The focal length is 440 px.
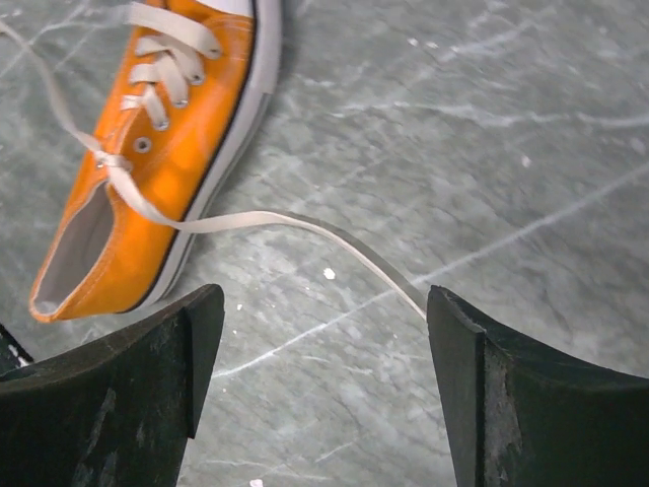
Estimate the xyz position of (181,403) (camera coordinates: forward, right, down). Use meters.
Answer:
(0.117, -0.038, 0.042)

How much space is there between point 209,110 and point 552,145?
0.192 metres

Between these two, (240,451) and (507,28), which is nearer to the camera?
(507,28)

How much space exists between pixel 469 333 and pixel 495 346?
0.033 feet

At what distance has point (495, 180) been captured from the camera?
0.242 metres

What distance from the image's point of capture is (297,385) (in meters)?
0.291

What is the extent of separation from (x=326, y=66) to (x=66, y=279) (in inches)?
7.94

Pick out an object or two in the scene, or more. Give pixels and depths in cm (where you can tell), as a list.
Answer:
- lace [309,225]
- shoe [157,152]: 25.9 cm

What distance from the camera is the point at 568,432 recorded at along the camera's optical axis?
5.8cm

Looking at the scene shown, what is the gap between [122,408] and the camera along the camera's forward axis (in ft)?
0.281

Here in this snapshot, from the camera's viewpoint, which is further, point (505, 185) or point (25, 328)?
point (25, 328)

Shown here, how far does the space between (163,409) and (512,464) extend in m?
0.077

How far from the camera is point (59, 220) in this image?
341 mm

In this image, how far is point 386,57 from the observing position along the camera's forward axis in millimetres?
255

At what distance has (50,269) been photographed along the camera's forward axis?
264mm

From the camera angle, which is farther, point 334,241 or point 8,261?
point 8,261

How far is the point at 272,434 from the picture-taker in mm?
300

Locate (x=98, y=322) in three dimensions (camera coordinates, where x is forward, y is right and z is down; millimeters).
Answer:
(338, -170, 59)
